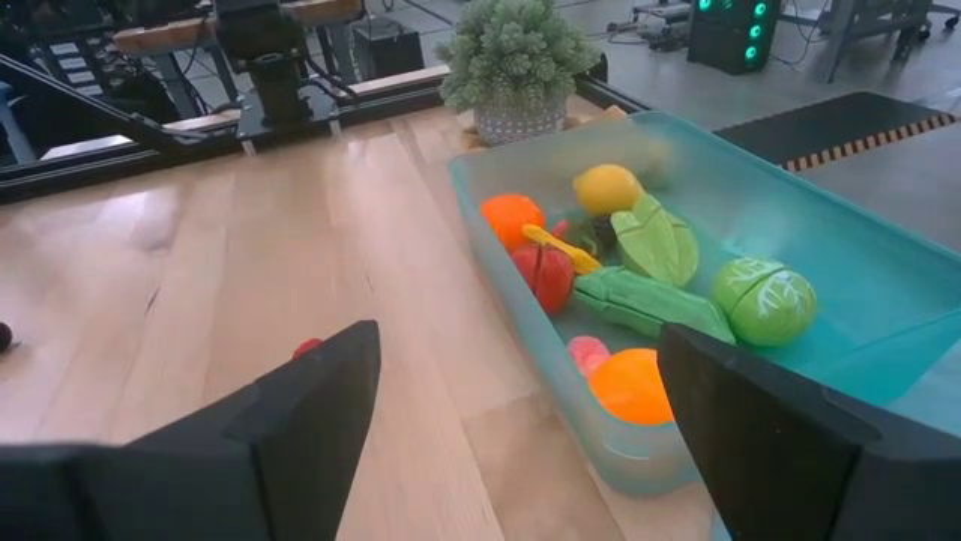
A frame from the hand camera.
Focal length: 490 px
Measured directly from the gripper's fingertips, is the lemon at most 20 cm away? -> No
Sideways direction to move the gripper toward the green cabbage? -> Right
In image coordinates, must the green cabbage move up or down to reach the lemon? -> Up
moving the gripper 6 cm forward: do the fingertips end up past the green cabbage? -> No
